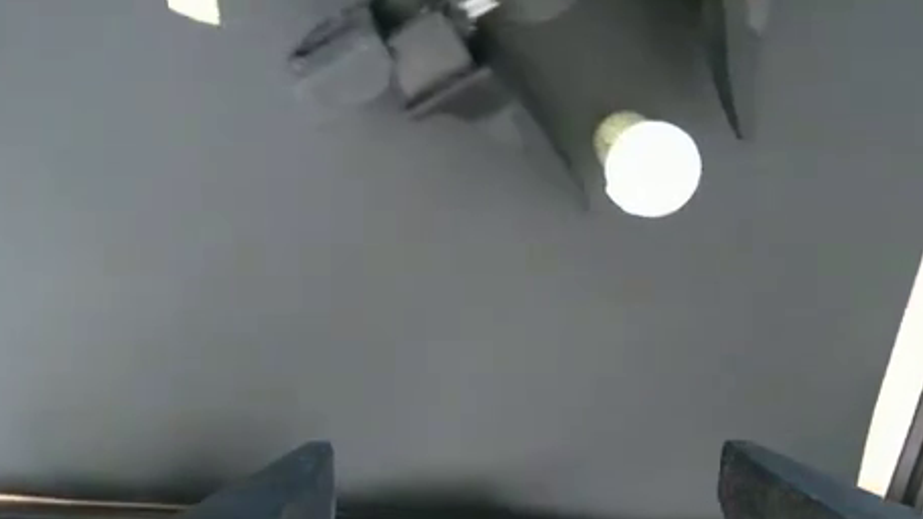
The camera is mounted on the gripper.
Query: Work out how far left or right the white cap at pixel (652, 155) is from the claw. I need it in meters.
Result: Just about 0.043 m right.
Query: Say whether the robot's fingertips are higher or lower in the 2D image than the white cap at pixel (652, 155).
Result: In the 2D image, the robot's fingertips appear lower than the white cap at pixel (652, 155).
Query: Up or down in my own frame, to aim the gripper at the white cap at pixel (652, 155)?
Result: It's up in the gripper's frame.
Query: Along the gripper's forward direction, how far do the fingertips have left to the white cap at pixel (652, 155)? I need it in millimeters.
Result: Around 100 mm forward.
